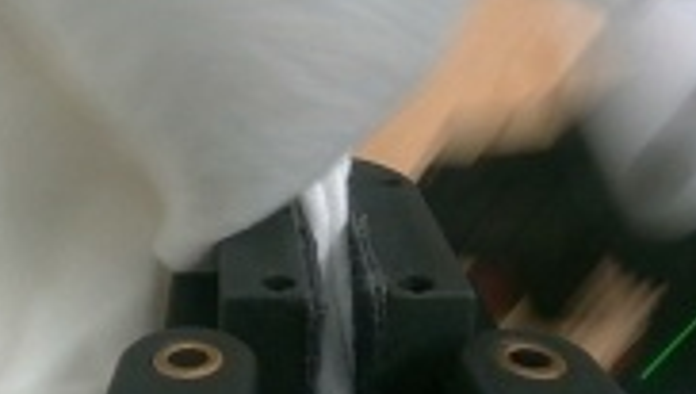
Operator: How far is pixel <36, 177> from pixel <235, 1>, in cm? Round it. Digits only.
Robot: 5
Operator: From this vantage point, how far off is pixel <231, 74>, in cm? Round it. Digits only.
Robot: 12
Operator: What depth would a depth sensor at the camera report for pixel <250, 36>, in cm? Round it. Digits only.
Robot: 12
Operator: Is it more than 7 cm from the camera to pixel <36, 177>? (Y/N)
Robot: Y
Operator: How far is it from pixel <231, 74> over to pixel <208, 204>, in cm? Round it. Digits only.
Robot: 2
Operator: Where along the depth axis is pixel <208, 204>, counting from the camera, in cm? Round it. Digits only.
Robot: 11
